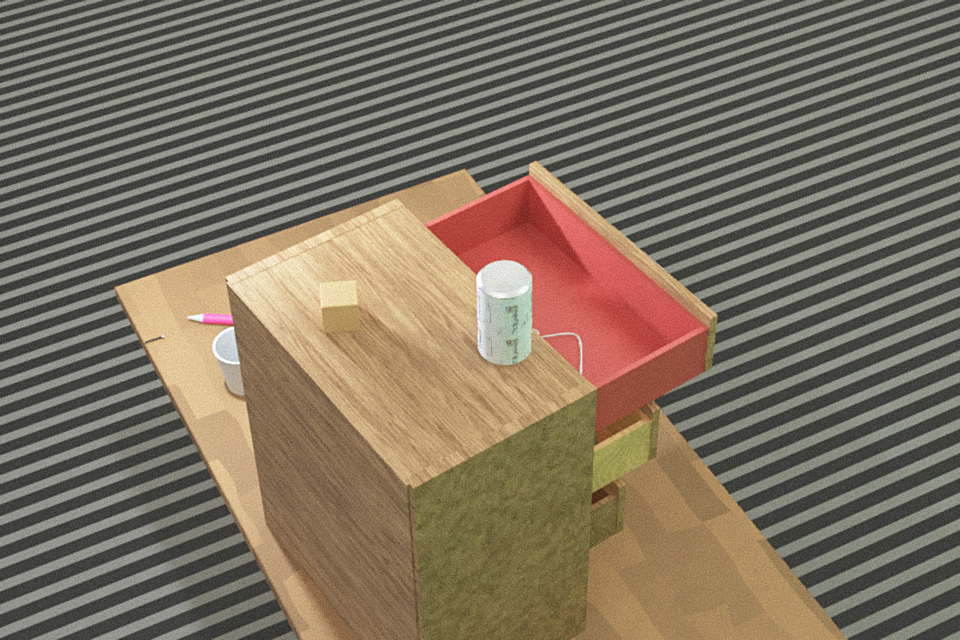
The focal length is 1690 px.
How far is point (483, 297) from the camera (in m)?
2.01
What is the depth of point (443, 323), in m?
2.14
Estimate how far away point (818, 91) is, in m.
4.45
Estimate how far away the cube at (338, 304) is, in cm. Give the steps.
Real span ≈ 6.1 cm
Endpoints: (337, 282), (341, 331)
Span in the image = √((341 − 337)² + (331 − 282)²) = 49 px
Depth = focal length × real span ÷ span in the image = 1690 × 6.1 ÷ 49 = 210.4 cm
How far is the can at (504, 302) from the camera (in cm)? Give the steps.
Real span ≈ 13.2 cm
Endpoints: (504, 261), (504, 365)
Span in the image = 365 − 261 = 104 px
Depth = focal length × real span ÷ span in the image = 1690 × 13.2 ÷ 104 = 214.5 cm
